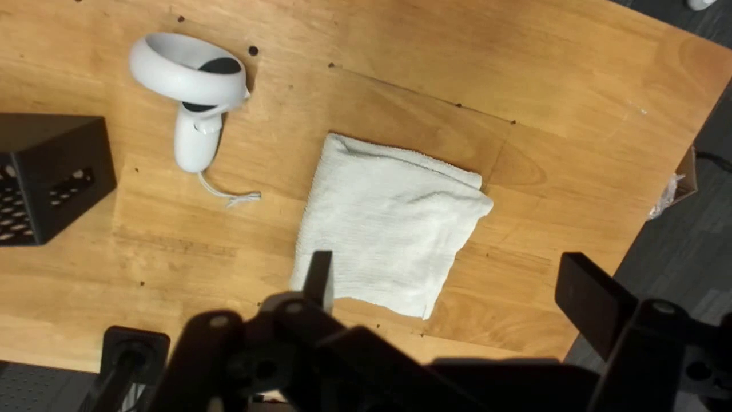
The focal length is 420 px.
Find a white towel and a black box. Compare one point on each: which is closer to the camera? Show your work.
White towel: at (395, 209), depth ≈ 49.3 cm
Black box: at (57, 169), depth ≈ 34.3 cm
Comparison: 34.3 < 49.3
Answer: black box
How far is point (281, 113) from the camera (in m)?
0.442
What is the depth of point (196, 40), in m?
0.391
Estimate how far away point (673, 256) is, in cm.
175.5
